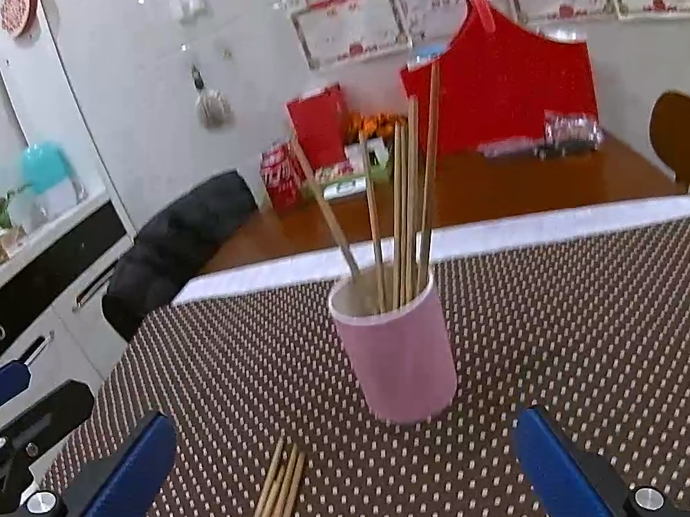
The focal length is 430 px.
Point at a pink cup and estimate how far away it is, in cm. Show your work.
Location: (399, 353)
Endpoints: (349, 360), (446, 327)
Span in the image = sqrt((446 - 349)^2 + (360 - 327)^2) = 102 px
Real span ≈ 7.6 cm
Distance = focal length * real span / span in the image = 430 * 7.6 / 102 = 32.0 cm
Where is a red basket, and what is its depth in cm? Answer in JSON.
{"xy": [502, 75], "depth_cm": 74.4}
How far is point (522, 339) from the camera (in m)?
0.37
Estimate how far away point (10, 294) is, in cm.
94.0
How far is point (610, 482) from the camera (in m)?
0.07
